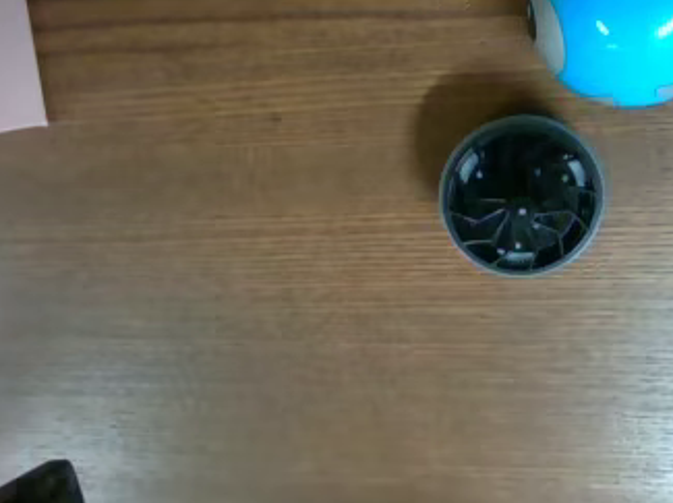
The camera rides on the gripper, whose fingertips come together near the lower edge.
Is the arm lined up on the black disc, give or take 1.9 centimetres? no
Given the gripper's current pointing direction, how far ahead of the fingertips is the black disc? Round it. 13 centimetres
